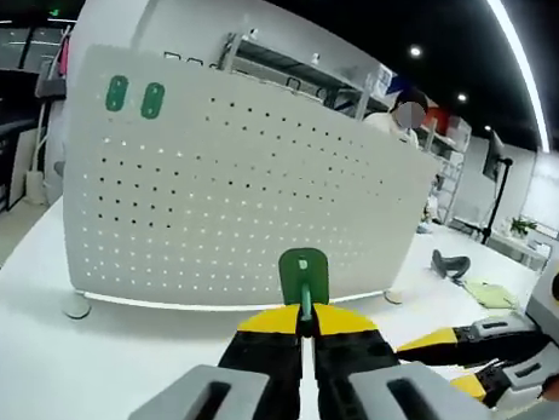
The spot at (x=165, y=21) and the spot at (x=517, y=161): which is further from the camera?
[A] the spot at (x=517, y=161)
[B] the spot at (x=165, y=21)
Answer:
A
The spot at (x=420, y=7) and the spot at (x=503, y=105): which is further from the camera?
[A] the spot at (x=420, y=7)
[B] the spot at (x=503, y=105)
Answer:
B
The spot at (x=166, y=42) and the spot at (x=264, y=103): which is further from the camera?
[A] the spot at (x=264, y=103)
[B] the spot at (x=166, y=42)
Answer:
B
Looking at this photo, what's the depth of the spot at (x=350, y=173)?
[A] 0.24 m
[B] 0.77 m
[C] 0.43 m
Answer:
C
